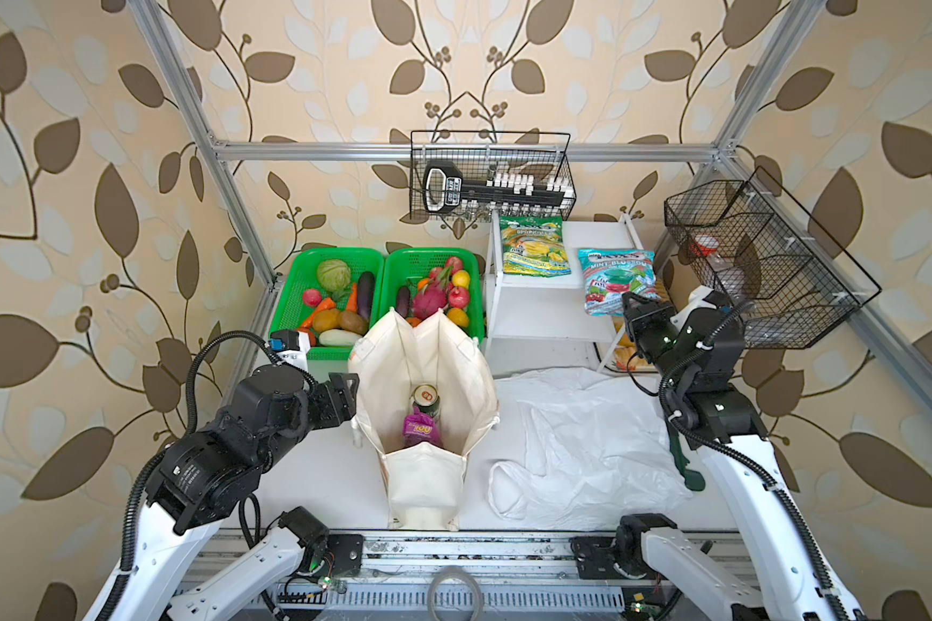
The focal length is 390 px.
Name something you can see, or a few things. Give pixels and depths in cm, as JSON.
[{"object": "roll of clear tape", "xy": [467, 576], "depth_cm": 74.9}, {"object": "yellow lemon", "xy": [460, 278], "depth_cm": 112.3}, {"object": "brown potato", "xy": [350, 322], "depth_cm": 103.5}, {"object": "pink dragon fruit", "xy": [434, 298], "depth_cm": 107.0}, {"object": "red apple", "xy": [459, 297], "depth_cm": 108.2}, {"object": "yellow green snack bag", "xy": [532, 246], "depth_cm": 77.7}]
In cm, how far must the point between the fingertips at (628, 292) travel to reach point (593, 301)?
6.2
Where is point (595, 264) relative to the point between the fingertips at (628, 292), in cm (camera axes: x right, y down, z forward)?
-3.8, -5.5, 4.7
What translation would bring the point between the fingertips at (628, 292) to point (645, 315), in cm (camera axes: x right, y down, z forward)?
-2.3, 4.2, -9.7
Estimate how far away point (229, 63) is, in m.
0.81
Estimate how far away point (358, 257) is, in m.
1.17
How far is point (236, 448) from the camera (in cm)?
43.0
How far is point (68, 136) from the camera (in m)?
0.60
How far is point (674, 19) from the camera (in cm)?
74.8
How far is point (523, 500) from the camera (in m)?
0.81
